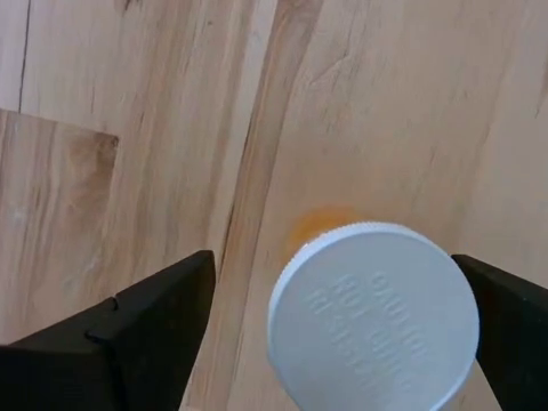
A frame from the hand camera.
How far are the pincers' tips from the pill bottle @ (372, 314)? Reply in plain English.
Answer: Straight-line range from the fingertips to the pill bottle @ (372, 314): 3.3 centimetres.
